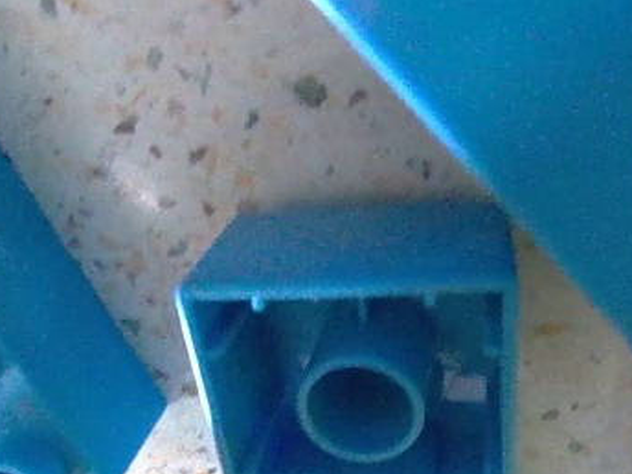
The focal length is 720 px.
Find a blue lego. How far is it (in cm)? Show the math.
Pixel: (351, 331)
Endpoints: (221, 459), (509, 459)
Size in pixels = 509 - 221 = 288 px
True size: about 3.2 cm
Distance from the camera = focal length * true size / size in pixels = 720 * 3.2 / 288 = 8.0 cm
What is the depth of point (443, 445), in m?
0.085
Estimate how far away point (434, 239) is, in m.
0.075
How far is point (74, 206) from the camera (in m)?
0.092
